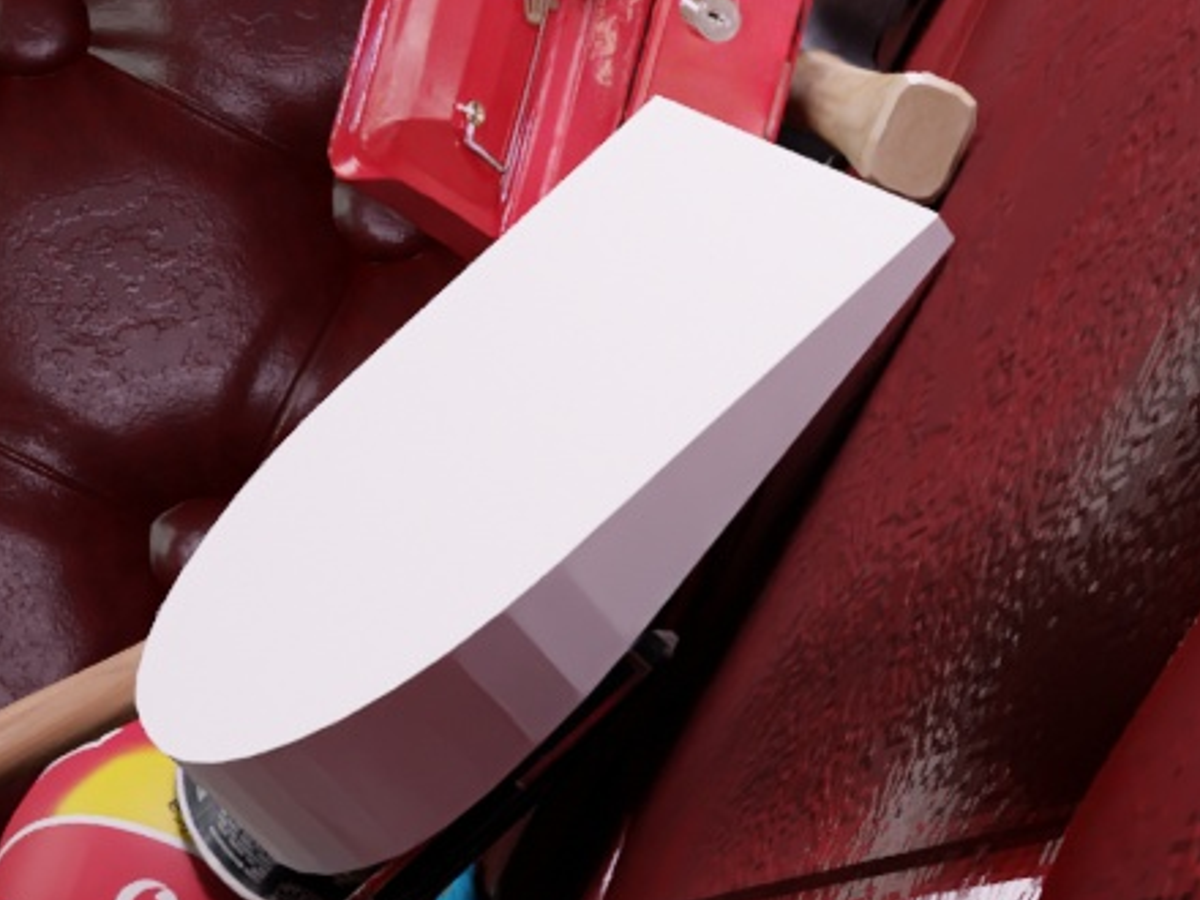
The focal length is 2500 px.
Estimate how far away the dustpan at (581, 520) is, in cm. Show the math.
Edge pixels: (827, 166), (217, 802)
Actual size ≈ 26.8 cm
Size in pixels = √((827 - 217)² + (802 - 166)²) = 881 px
Distance from the camera = focal length × actual size / size in pixels = 2500 × 26.8 / 881 = 76.0 cm
